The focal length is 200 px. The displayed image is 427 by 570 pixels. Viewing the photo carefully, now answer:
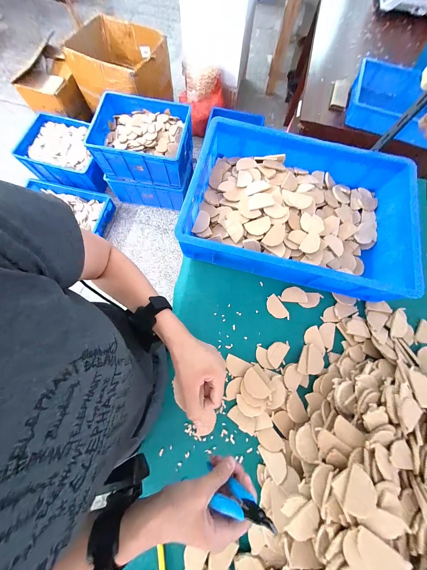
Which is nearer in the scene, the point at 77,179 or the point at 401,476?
the point at 401,476

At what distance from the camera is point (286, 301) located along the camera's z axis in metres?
0.55

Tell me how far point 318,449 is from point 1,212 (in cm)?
61.4

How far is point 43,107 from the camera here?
4.417ft

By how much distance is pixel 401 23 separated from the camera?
961 millimetres

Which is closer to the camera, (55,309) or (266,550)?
(55,309)

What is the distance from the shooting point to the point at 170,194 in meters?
1.33

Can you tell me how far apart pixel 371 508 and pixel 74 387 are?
505mm

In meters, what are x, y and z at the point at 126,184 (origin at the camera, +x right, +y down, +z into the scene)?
(-0.573, -0.666, 1.275)

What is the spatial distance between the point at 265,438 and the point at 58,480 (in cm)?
43.9

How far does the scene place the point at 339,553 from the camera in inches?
13.06

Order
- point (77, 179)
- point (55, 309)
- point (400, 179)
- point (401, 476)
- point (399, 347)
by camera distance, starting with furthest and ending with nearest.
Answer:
1. point (77, 179)
2. point (400, 179)
3. point (399, 347)
4. point (401, 476)
5. point (55, 309)

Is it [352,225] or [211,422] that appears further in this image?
[352,225]

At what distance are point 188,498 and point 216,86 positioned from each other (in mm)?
2180

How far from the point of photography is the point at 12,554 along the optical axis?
0.444 feet

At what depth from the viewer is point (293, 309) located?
0.55 metres

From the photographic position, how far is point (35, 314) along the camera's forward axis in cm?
14.5

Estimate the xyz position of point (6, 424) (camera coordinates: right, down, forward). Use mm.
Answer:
(-136, 91, 131)

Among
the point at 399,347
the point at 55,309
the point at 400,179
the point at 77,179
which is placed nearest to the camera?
the point at 55,309

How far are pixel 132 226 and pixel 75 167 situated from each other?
52.5cm

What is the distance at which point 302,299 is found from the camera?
21.32 inches

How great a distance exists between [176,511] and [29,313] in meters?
0.27

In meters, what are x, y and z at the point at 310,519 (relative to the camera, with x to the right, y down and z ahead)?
(0.179, 0.428, 0.366)
